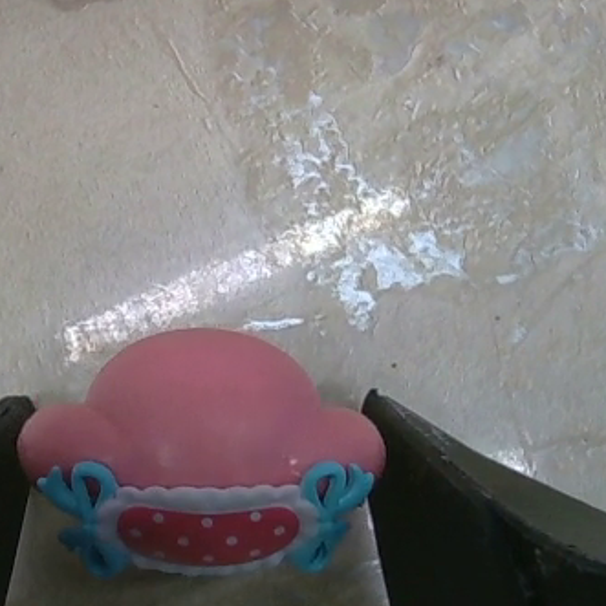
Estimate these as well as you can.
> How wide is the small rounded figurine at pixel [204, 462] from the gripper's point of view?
Approx. 3.8 centimetres.
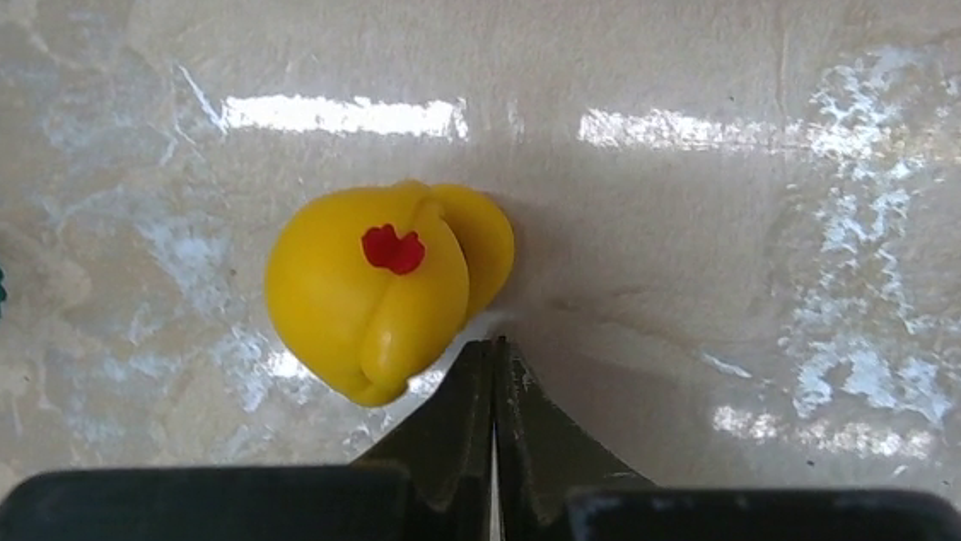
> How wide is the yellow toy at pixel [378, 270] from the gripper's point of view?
Approx. 3.3 centimetres.
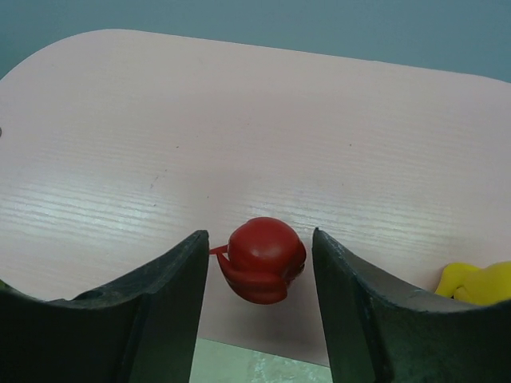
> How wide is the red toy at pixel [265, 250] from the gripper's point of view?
Approx. 3.6 centimetres.
